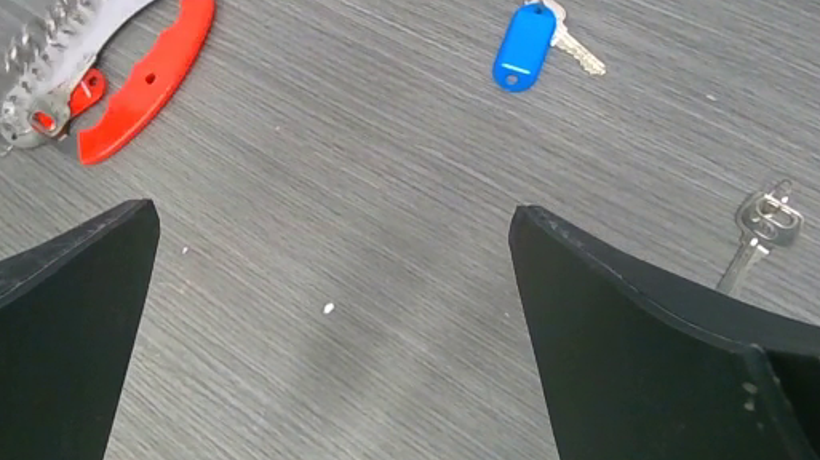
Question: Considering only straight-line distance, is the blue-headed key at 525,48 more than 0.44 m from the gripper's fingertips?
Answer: No.

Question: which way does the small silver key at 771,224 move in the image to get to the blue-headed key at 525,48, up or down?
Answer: Up.

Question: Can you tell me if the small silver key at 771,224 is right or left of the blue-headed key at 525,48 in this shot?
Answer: Right.

